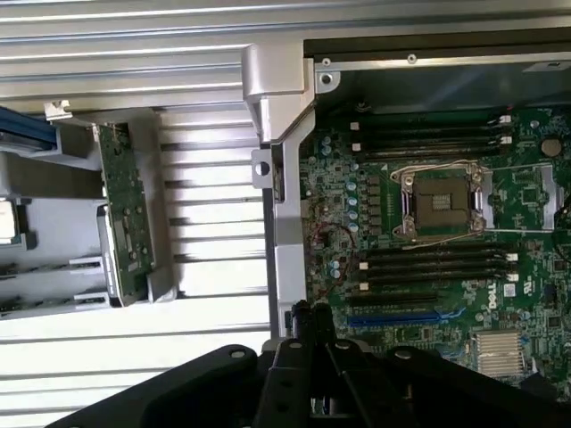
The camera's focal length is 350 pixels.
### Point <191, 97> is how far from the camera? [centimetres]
Approximately 36.9 centimetres.

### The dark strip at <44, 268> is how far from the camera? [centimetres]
Depth: 36.1 centimetres.

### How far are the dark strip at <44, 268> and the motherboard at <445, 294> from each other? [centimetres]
I get 41.7 centimetres.

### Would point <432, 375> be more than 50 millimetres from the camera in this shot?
Yep.

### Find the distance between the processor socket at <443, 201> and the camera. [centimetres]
It's roughly 35.4 centimetres from the lens.

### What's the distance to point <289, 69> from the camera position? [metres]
That's 0.204 metres.

